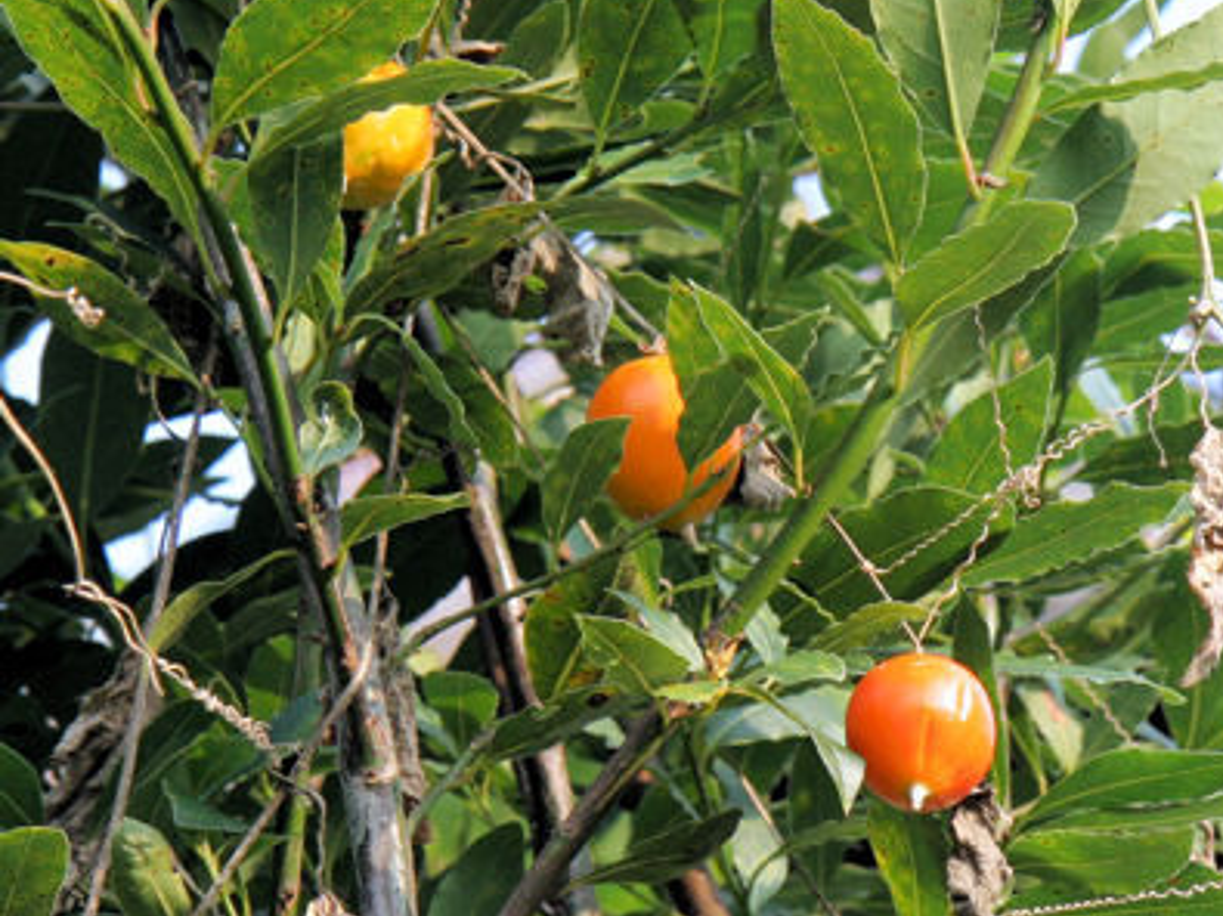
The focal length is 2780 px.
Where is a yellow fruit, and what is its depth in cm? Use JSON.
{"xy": [385, 146], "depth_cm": 87.5}
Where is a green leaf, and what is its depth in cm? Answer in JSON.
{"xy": [1218, 69], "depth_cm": 85.9}
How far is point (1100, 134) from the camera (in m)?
0.90
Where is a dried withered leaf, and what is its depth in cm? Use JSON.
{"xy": [1221, 543], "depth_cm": 84.4}
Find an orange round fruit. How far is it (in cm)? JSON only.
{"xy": [657, 444], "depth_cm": 89.4}
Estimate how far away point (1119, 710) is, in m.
1.04
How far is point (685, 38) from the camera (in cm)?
93.0
